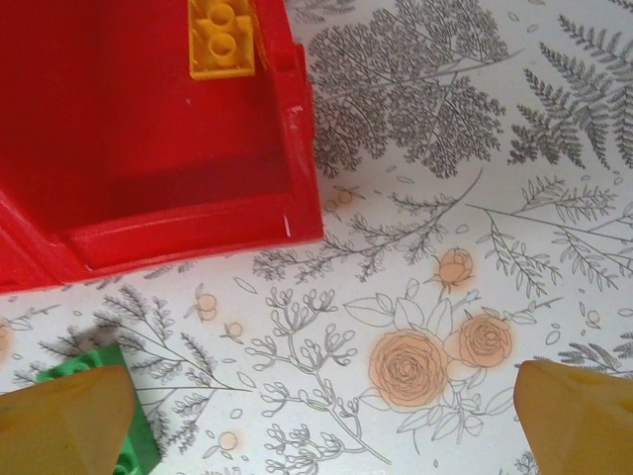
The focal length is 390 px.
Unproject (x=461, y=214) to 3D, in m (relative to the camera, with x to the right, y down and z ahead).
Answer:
(0.074, -0.012, 0.202)

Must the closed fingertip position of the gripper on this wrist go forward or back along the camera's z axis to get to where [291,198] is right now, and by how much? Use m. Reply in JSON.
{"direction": "forward", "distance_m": 0.063}

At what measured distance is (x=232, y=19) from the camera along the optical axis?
0.624ft

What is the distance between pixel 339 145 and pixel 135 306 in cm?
13.7

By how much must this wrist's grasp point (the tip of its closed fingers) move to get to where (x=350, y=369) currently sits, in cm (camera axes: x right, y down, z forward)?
(1.5, 3.1, 10.1)

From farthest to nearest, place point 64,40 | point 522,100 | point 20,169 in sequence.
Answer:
point 522,100, point 64,40, point 20,169

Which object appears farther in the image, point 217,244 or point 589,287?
point 589,287

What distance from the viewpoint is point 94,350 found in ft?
0.590

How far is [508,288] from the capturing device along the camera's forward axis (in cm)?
19.7

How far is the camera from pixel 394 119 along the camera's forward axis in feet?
0.685

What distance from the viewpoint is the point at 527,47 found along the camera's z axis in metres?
0.211

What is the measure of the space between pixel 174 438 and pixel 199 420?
15 mm

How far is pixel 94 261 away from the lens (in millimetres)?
166

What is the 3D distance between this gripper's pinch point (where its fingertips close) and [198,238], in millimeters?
97

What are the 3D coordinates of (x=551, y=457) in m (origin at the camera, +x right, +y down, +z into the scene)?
(0.050, 0.047, 0.082)

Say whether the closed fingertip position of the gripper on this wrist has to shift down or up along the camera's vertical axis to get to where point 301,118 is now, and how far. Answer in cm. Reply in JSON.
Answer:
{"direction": "up", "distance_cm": 7.6}

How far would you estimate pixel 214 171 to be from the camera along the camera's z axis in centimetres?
20.4

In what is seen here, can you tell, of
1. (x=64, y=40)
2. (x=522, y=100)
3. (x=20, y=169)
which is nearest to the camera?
(x=20, y=169)

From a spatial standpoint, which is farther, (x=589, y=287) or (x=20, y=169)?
(x=589, y=287)

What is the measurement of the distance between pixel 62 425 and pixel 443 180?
187 mm

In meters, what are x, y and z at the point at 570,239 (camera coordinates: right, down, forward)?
(0.130, 0.001, 0.199)

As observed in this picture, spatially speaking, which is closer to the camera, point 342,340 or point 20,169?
point 20,169

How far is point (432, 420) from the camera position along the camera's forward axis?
0.624 feet

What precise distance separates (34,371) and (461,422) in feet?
0.720

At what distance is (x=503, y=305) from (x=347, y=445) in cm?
10.6

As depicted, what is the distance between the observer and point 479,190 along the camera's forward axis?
7.99 inches

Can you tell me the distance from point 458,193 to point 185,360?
166mm
